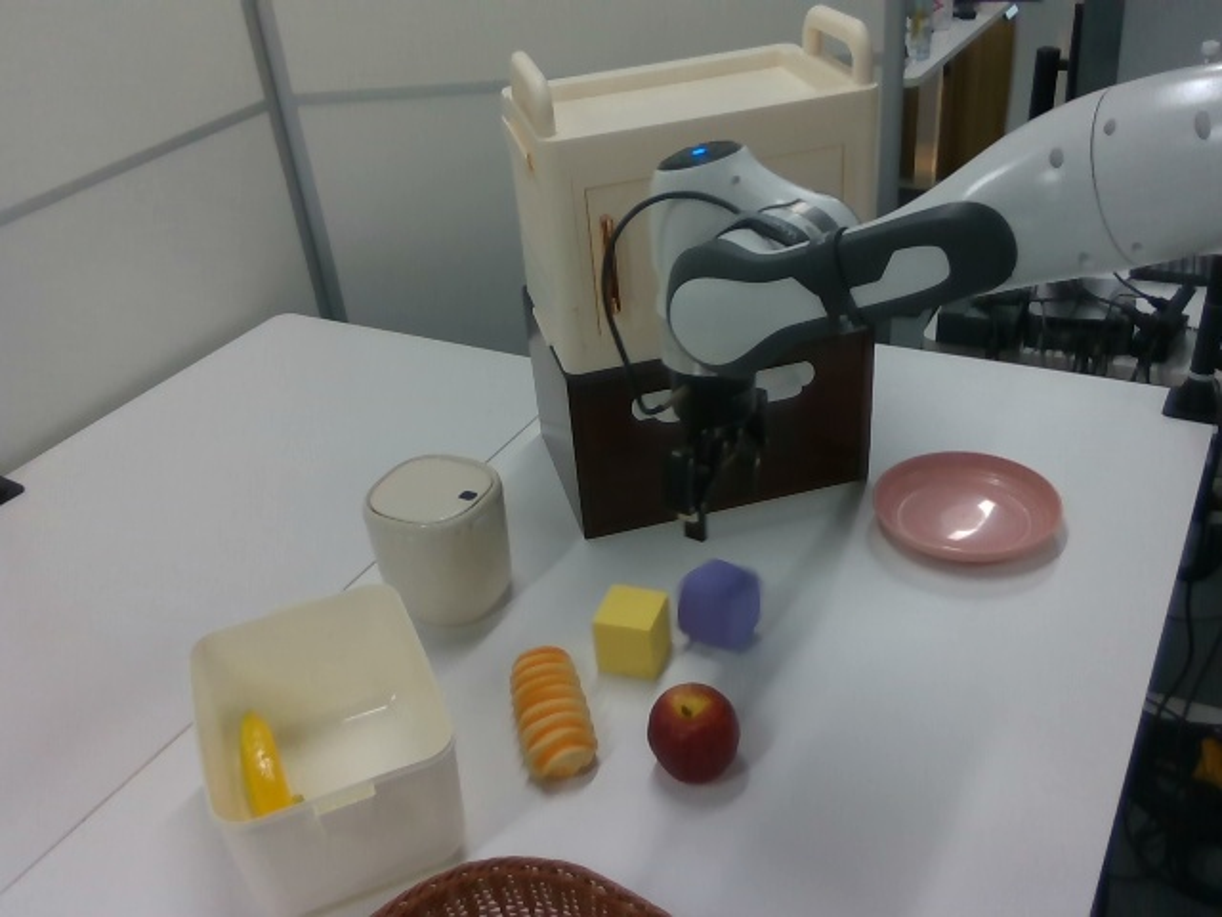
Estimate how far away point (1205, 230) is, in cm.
65.4
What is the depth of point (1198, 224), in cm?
65.2
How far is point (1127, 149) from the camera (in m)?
0.66
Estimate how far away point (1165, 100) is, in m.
0.65
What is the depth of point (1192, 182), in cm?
63.8
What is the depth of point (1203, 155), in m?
0.63
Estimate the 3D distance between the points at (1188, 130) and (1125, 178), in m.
0.04
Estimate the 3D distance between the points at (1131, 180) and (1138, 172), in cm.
0.6
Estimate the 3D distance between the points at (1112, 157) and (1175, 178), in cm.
3.7
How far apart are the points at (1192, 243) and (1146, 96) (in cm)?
8.7
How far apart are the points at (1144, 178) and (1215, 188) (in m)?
0.04
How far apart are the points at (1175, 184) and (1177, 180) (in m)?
0.002
